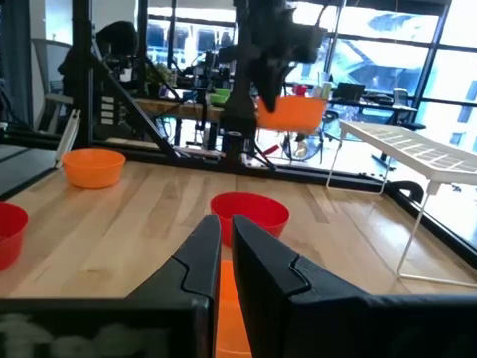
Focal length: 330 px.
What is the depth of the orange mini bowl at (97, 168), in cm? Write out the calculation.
Physical size: about 10.3 cm
Edges: (64, 169), (121, 169)
Size in the image = 121 - 64 = 57 px
Depth = focal length * physical size / size in the image = 330 * 10.3 / 57 = 59.6 cm
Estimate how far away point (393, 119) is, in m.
3.590
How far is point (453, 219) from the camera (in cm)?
297.5
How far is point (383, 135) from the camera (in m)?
0.559
